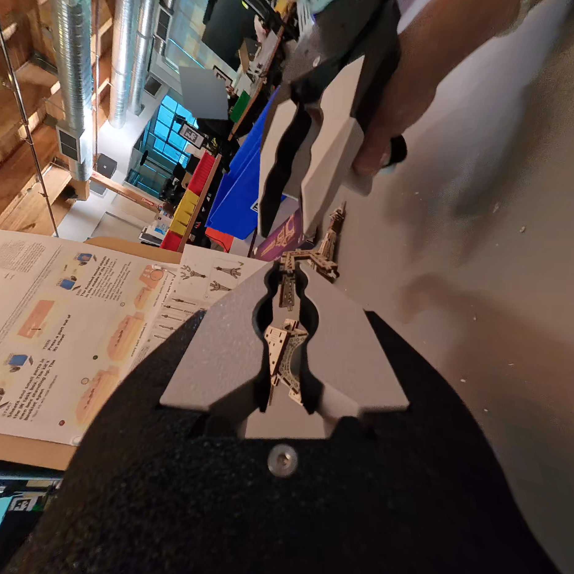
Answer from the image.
Of the purple box seen at (277,240) and the grey table seen at (469,282), which is a longer way from the camera?
Answer: the purple box
Please determine how far apart the grey table seen at (469,282) and the purple box seen at (277,240) are.
Answer: 30.6 cm
Of the surface at (362,406) and the surface at (494,88), which lies nearer to the camera?
Answer: the surface at (362,406)
Give me the difference in range between the surface at (424,269) and the surface at (221,349), the first being farther.
Answer: 12.6 cm
Distance of the surface at (544,257) from the lens?
Answer: 14.7 cm
From this vantage point, how far off is the surface at (4,100)?
Answer: 345.8 cm
Depth to the surface at (53,267), please.
Answer: 41.0 cm
